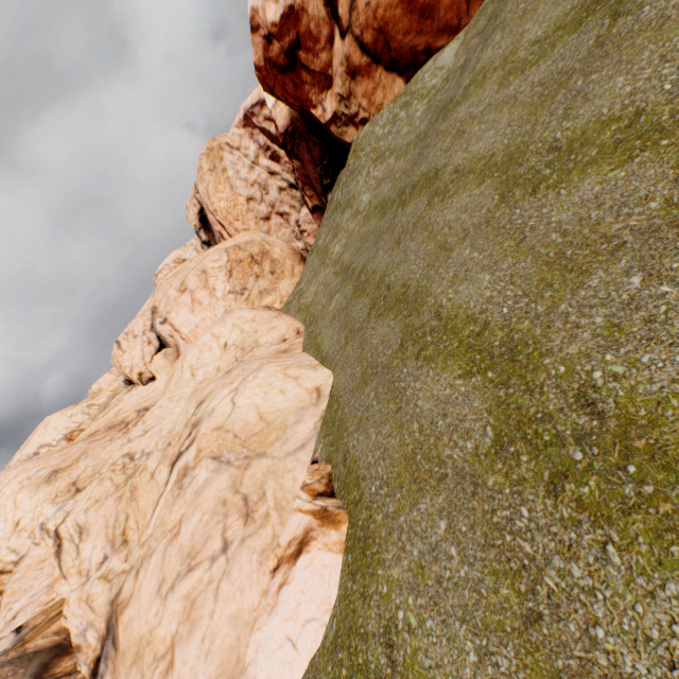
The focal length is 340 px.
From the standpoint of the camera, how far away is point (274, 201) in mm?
57281

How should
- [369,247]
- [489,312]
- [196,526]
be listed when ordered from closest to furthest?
1. [489,312]
2. [196,526]
3. [369,247]

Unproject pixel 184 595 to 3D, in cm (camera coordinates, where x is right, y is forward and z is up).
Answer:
(-310, 677, -511)

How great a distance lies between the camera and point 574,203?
14.4ft

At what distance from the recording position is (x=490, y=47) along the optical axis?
974 cm

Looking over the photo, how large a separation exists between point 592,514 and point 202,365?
17297 mm

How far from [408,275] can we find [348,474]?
449 centimetres

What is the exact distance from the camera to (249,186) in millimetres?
58688

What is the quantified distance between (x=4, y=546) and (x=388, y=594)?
23.9 meters

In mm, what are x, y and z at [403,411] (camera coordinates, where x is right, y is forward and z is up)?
(996, 5266, -1111)

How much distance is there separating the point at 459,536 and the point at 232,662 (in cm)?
500

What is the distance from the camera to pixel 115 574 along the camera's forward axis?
8.68 meters

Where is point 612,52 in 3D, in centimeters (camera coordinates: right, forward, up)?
(410, 509, 430)

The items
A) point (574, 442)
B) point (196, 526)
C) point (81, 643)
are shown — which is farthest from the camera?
point (81, 643)

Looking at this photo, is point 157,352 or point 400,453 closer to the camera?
point 400,453

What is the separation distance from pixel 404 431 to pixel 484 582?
7.12 feet

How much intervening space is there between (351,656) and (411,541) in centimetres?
137

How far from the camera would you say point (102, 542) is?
9.86 m

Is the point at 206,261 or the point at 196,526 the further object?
the point at 206,261

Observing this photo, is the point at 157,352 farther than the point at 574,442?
Yes

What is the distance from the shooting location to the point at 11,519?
18.5 meters

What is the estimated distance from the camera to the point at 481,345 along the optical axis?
14.9 feet

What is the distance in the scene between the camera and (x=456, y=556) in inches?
132
